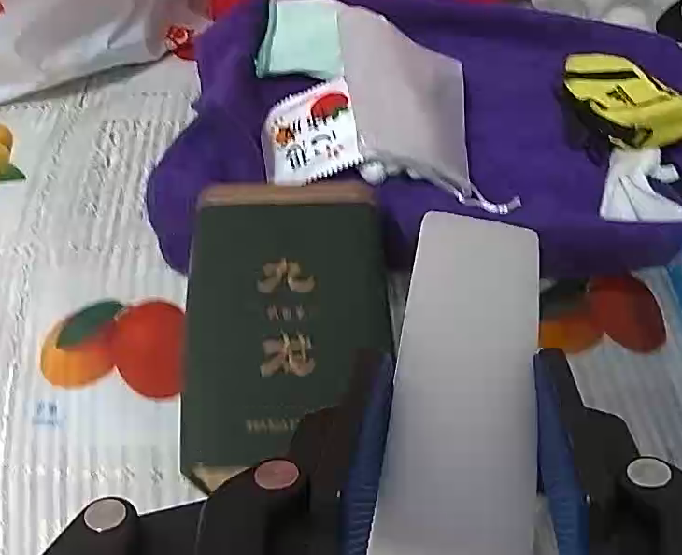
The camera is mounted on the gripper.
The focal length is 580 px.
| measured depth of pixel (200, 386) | 8 inches |
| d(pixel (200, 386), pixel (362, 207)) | 4 inches |
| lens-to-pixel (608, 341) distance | 11 inches |
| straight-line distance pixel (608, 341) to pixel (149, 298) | 9 inches |
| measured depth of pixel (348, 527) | 3 inches |
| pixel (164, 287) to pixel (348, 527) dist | 9 inches |
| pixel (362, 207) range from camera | 9 inches |
